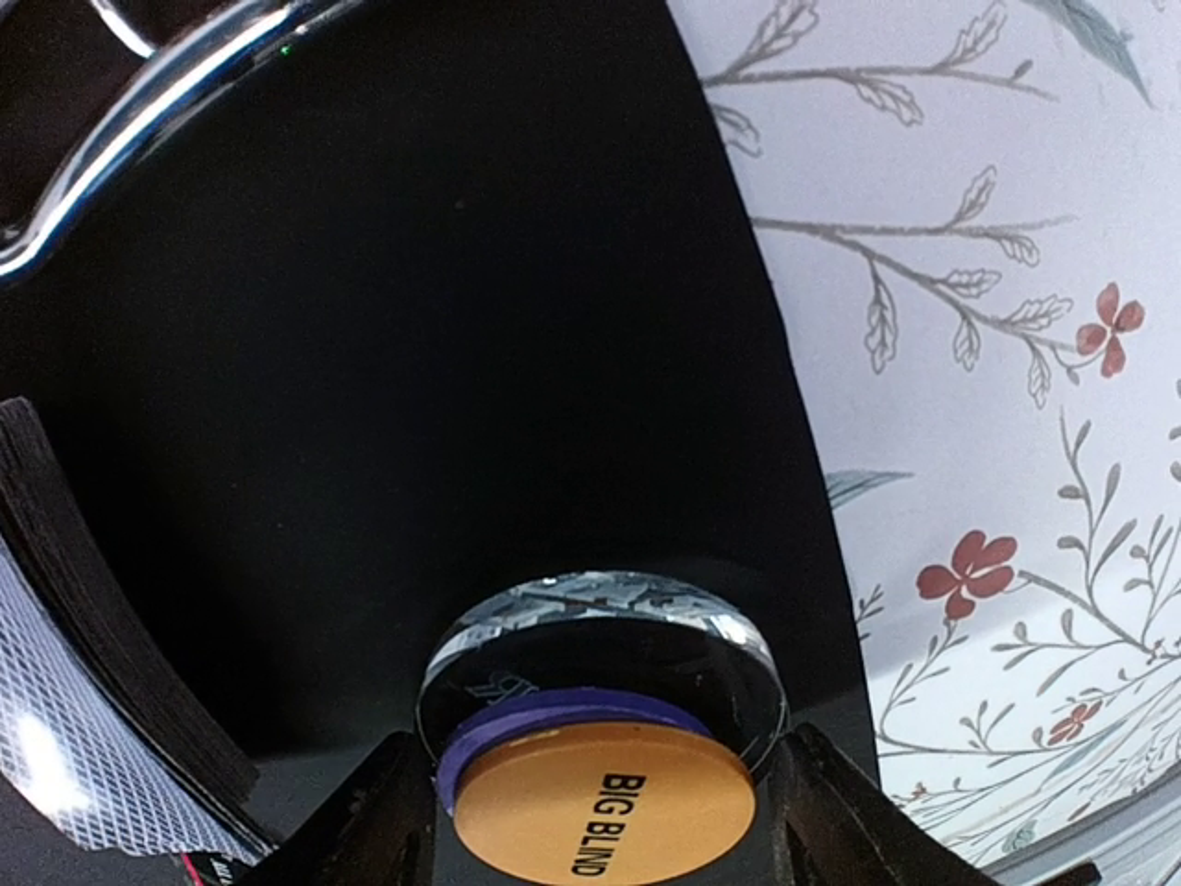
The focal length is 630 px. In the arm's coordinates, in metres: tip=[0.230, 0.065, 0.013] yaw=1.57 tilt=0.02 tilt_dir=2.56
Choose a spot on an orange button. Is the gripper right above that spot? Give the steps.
Orange button: at (613, 803)
Spot straight below the gripper: (602, 761)
Error right in the picture ~ 0.001 m
Error up in the picture ~ 0.003 m
Picture right, in the arm's axes = (cos(yaw), sin(yaw)) = (cos(1.57), sin(1.57)) = (0.001, 1.000)
Picture up, in the arm's axes = (-sin(yaw), cos(yaw)) = (-1.000, 0.001)
Move = error right * picture right + error up * picture up = 0.001 * (0.001, 1.000) + 0.003 * (-1.000, 0.001) = (-0.003, 0.001) m
Goal = tip + move = (0.230, 0.065) + (-0.003, 0.001) = (0.227, 0.066) m
Distance to move = sqrt((-0.003)**2 + 0.001**2) = 0.003 m
Lined up (within 0.02 m)? 0.003 < 0.02, so yes
